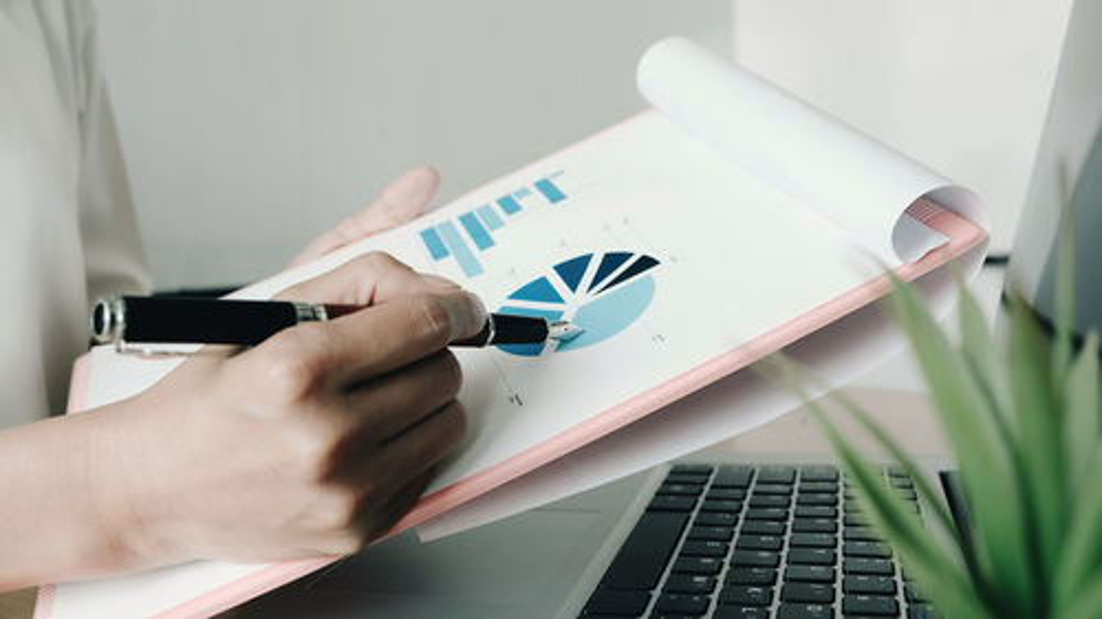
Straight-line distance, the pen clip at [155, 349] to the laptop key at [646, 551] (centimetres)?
approximately 17.9cm
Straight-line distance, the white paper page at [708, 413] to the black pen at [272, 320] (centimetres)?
approximately 14.4cm
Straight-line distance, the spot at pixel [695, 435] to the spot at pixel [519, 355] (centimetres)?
approximately 6.7cm
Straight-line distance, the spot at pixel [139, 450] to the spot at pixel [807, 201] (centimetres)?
approximately 23.6cm
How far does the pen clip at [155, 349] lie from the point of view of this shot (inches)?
approximately 18.3in
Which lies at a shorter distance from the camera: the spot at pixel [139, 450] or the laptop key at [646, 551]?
the spot at pixel [139, 450]
